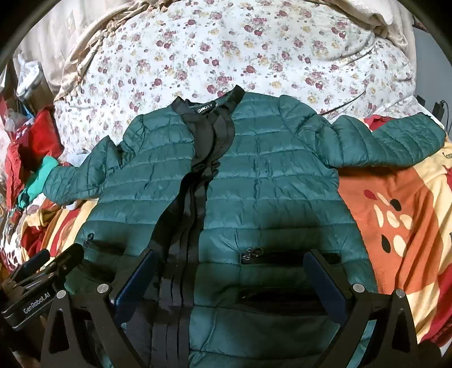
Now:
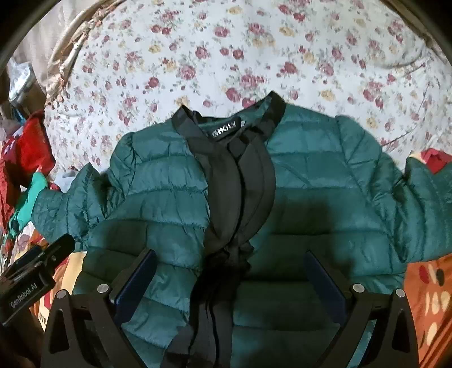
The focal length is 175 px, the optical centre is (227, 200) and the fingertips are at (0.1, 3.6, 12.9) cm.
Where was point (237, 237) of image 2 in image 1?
[210, 159]
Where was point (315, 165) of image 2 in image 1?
[260, 123]
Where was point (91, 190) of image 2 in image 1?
[110, 151]
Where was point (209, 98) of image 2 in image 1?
[196, 92]
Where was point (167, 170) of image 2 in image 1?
[168, 134]
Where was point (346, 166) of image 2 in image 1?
[281, 120]
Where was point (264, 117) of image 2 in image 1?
[229, 99]
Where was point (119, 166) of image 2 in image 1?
[131, 137]
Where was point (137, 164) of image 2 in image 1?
[146, 133]
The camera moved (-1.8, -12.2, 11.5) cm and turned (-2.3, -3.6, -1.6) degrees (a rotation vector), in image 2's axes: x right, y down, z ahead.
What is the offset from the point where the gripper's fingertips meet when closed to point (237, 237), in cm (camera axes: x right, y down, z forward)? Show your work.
In image 1: (210, 159)
Lens distortion: small
Without the rotation = (210, 159) rotated by (2.3, 3.6, 1.6) degrees = (222, 151)
Disparity in y = 151 − 237 = -86 px
Pixels from centre = 151 − 200 = -49 px
Depth = (focal length × move down − pixels from centre × move ahead) / disparity = (175 × (-12.2) − (-49) × 11.5) / (-86) = (-2135 − (-563.5)) / (-86) = -1571.5 / (-86) = 18.3 cm
Right of the camera = (x − centre x) × depth / focal length = (237 − 227) × 18.3 / 175 = 1.0 cm
Down from the camera = (y − centre y) × depth / focal length = (237 − 200) × 18.3 / 175 = 3.9 cm
Offset = (right, down, depth) − fingertips = (1.0, 3.9, 18.3) − (0.1, 3.6, 12.9) = (0.9, 0.3, 5.4) cm
Between the fingers? no
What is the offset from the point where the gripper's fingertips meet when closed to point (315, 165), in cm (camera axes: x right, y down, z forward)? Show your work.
In image 1: (260, 123)
Lens distortion: too large to triangulate
Estimated depth ≈ 19.2 cm
Right of the camera ≈ 10.7 cm
Down from the camera ≈ -4.2 cm
Offset = (right, down, depth) − fingertips = (10.7, -4.2, 19.2) − (0.1, 3.6, 12.9) = (10.6, -7.8, 6.3) cm
Between the fingers? no
